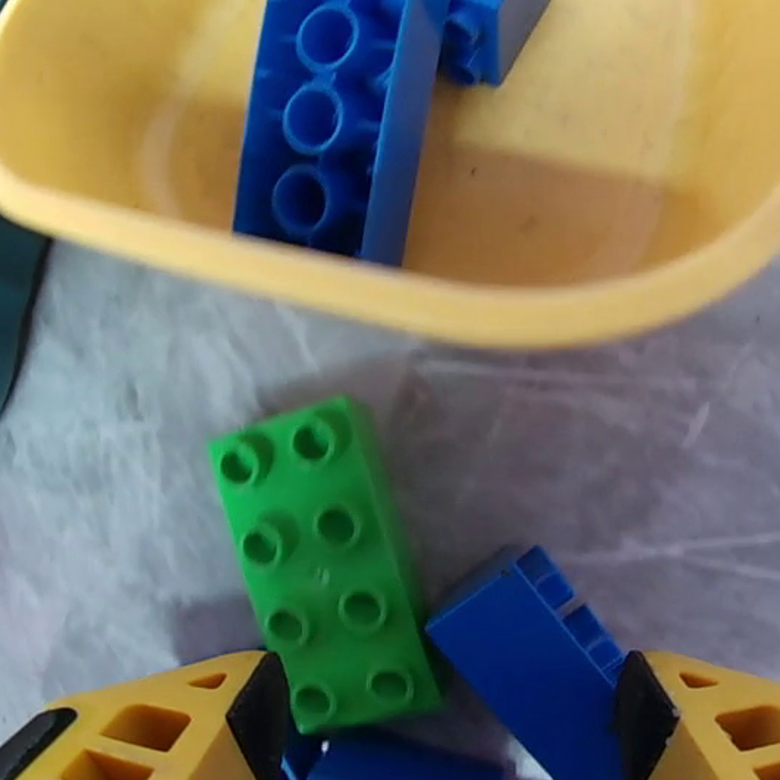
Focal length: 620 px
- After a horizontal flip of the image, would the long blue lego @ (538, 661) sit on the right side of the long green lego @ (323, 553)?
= no
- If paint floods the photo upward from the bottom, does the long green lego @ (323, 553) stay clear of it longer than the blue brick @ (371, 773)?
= yes
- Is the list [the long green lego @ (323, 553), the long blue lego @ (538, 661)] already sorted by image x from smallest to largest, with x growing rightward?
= yes
